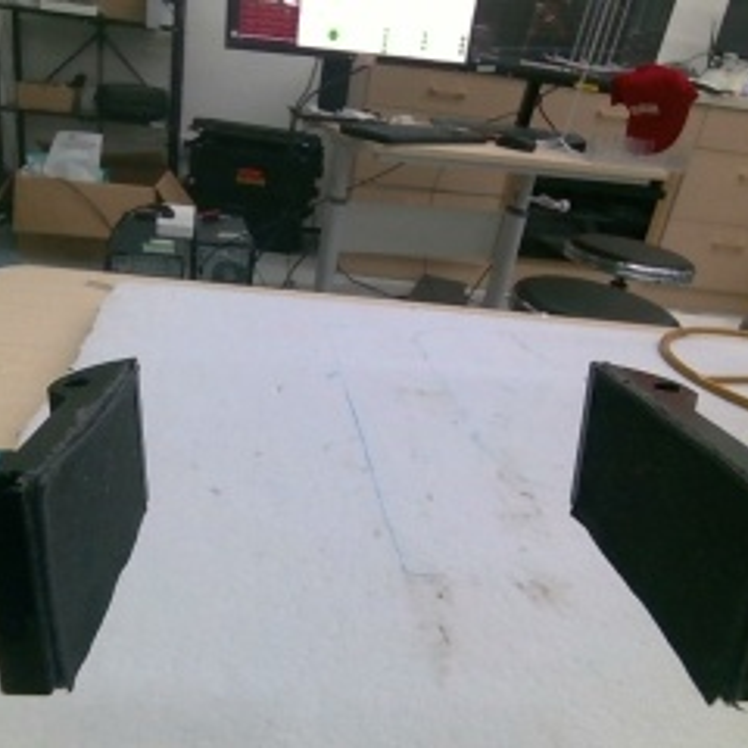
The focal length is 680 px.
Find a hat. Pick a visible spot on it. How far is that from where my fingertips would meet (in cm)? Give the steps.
Where the fingertips would meet: pixel (354, 418), depth ≈ 11.4 cm
Hat: pixel (656, 91), depth ≈ 157.4 cm
Forward = object depth - fingertip depth = 157.4 - 11.4 = 146.0 cm
Right of the fingertips ≈ 83.2 cm
Down from the fingertips ≈ -66.8 cm
Distance = √(forward² + right² + down²) = √(146.0² + 83.2² + (-66.8)²) = 180.8 cm
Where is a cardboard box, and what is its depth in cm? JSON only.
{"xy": [42, 98], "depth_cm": 269.6}
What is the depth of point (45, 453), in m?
0.073
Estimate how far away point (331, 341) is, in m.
0.385
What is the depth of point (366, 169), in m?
2.601
